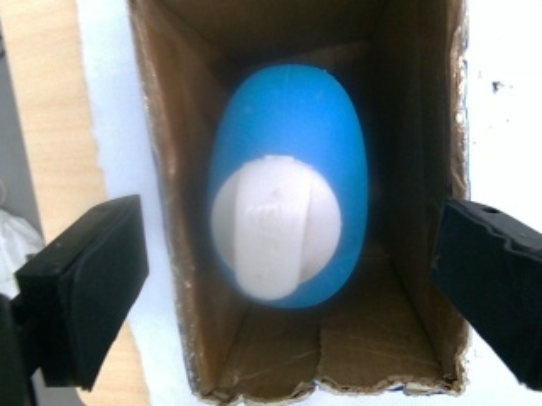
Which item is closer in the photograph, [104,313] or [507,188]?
[104,313]

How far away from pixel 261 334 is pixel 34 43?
319mm

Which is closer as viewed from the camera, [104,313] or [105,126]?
[104,313]

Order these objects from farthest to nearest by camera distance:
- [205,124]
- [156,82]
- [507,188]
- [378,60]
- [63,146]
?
[63,146]
[507,188]
[378,60]
[205,124]
[156,82]

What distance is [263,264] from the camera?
0.083 metres

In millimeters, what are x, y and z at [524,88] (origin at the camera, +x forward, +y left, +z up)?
(255, -171, 77)

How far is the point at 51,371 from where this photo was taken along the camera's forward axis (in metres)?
0.066

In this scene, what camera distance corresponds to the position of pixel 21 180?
1.037 metres

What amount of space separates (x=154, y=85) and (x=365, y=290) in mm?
149

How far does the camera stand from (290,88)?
108 mm

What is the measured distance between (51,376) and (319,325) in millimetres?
125

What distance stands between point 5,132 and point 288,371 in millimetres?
1200

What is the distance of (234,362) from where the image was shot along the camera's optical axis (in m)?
0.157

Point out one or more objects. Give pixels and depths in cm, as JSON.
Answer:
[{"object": "white cap", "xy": [276, 229], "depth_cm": 8.2}, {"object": "blue bottle", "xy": [293, 127], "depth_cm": 10.0}]

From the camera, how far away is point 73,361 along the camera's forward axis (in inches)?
2.56

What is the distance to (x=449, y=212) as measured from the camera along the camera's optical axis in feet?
0.296

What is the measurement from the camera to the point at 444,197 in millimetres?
120

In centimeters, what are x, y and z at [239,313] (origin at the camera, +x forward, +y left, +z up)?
(18.6, 1.6, -5.6)
